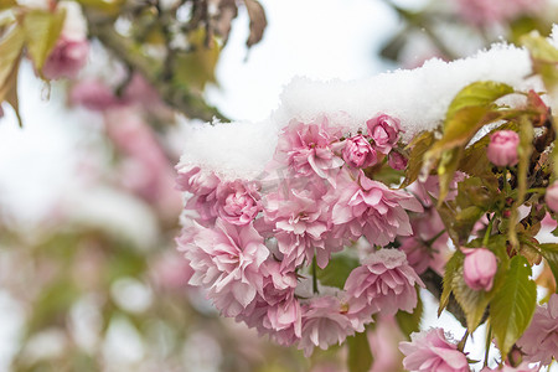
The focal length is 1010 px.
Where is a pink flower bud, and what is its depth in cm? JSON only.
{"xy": [66, 58], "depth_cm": 66.9}
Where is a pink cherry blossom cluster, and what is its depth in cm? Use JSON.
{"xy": [303, 233], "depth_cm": 41.4}
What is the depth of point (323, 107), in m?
0.42
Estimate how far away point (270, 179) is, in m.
0.42
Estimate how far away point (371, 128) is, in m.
0.41
